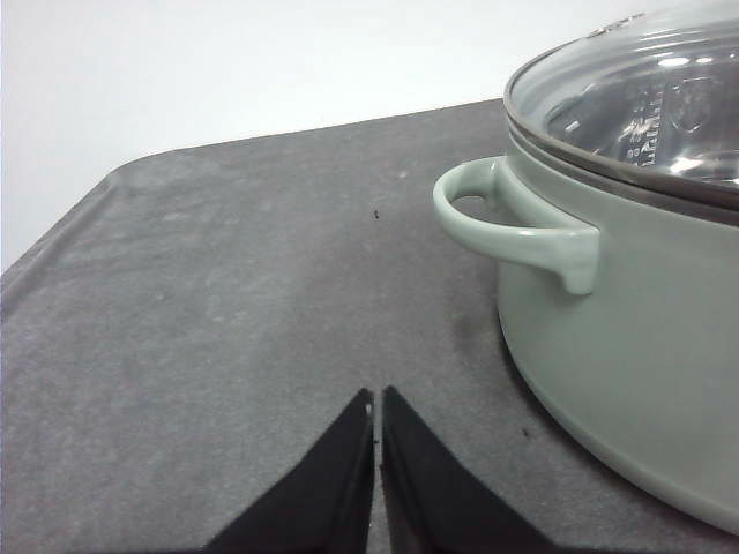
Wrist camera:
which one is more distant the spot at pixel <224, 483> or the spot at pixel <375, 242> The spot at pixel <375, 242> is deeper.
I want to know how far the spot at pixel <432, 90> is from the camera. 72 cm from the camera.
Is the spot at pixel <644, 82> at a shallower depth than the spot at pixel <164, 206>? Yep
